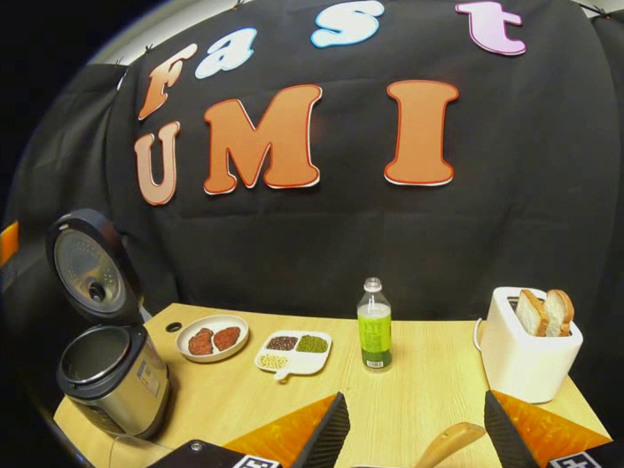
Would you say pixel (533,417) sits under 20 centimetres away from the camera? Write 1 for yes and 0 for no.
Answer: 1
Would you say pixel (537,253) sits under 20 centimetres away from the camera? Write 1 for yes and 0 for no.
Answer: 0
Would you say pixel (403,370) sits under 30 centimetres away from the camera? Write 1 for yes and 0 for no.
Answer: 0
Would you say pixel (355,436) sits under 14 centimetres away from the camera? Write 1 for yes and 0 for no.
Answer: 0
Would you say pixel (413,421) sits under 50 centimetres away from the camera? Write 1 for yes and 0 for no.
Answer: 1
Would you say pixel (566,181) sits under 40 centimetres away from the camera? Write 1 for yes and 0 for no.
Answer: 0
